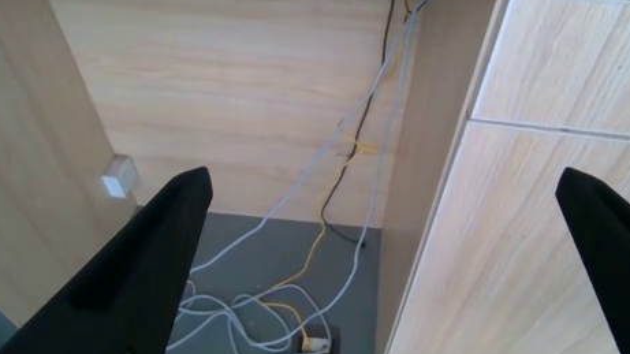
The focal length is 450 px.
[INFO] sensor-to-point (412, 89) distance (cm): 91.0
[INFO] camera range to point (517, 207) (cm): 47.6
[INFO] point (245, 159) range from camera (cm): 122.7
